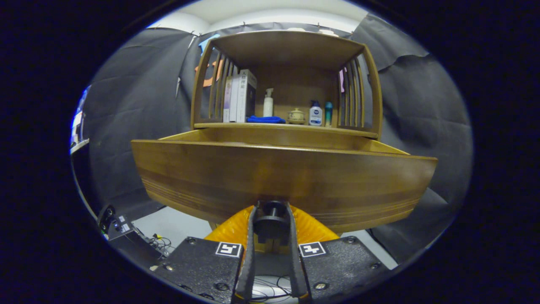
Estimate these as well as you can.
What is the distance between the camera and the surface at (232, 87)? 48.4cm
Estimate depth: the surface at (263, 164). 12.6cm
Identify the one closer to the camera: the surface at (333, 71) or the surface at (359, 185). the surface at (359, 185)
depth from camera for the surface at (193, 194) 15.0cm
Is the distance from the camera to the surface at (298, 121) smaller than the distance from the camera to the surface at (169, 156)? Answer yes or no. no
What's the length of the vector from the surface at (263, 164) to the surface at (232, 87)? 51.4cm
